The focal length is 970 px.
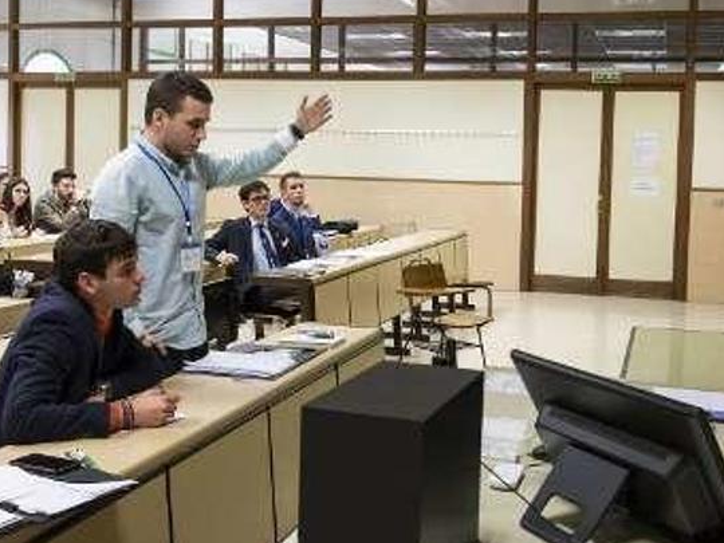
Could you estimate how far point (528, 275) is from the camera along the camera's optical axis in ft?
34.3

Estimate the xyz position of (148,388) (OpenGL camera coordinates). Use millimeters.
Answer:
(-561, -306, -2593)

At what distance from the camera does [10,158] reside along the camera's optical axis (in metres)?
12.5

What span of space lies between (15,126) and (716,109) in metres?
8.40

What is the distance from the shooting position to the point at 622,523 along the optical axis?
5.24 feet

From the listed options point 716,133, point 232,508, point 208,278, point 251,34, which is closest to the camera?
point 232,508

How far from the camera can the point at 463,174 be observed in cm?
1068

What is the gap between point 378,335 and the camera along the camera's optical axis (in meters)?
3.71

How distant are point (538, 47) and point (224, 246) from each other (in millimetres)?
5409

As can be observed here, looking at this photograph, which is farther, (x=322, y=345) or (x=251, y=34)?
(x=251, y=34)

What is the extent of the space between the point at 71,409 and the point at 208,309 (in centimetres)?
347

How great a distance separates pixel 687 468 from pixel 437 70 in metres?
9.60

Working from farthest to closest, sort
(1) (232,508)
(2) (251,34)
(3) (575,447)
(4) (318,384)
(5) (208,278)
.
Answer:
(2) (251,34) > (5) (208,278) > (4) (318,384) > (1) (232,508) > (3) (575,447)

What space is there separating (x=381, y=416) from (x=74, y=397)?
1.29m

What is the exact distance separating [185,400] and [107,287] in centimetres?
37

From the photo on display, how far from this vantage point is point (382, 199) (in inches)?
433

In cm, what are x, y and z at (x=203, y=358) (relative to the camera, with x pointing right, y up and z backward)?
(-49, -27, -301)

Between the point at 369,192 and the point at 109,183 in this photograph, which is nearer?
the point at 109,183

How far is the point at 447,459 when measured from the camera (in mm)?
1311

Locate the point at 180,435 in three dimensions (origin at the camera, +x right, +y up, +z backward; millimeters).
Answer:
(-410, -369, -2230)

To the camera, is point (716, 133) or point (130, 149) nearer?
point (130, 149)

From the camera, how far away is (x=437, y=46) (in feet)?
35.5

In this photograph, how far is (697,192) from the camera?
984 cm
